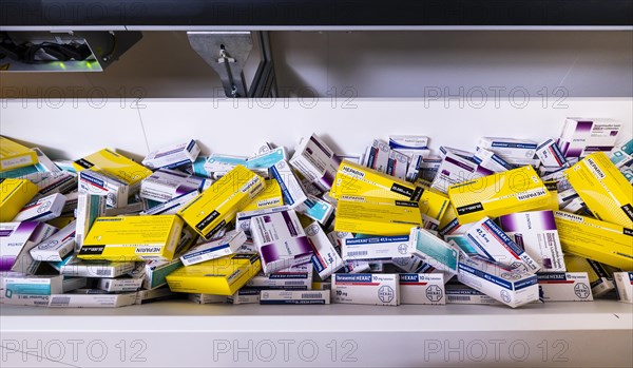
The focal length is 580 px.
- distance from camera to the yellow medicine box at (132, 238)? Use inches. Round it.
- 29 inches.
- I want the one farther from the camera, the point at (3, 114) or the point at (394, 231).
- The point at (3, 114).
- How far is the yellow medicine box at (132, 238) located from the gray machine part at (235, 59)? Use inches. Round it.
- 13 inches.
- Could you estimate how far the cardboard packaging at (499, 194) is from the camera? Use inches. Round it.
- 31 inches.
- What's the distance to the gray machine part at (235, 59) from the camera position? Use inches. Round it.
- 35 inches.
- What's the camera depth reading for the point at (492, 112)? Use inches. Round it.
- 34 inches.
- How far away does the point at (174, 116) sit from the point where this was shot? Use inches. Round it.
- 35 inches.
